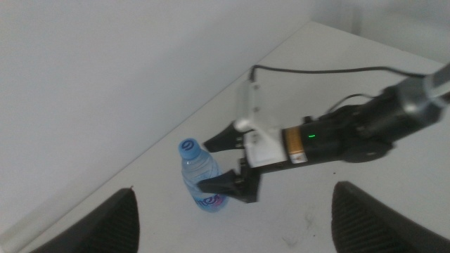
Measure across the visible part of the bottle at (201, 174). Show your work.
Actual span ≈ 6.0 cm
Edges: (184, 183), (218, 166)
Span in the image = sqrt((218 - 184)^2 + (183 - 166)^2) = 38 px
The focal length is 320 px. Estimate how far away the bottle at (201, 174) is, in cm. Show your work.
Distance = focal length * actual span / span in the image = 320 * 6.0 / 38 = 50.5 cm
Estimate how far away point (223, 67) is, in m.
0.76
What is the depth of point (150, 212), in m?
0.62
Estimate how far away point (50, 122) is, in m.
0.55
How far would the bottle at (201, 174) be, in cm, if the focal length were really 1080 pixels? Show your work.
Distance = focal length * actual span / span in the image = 1080 * 6.0 / 38 = 170.5 cm
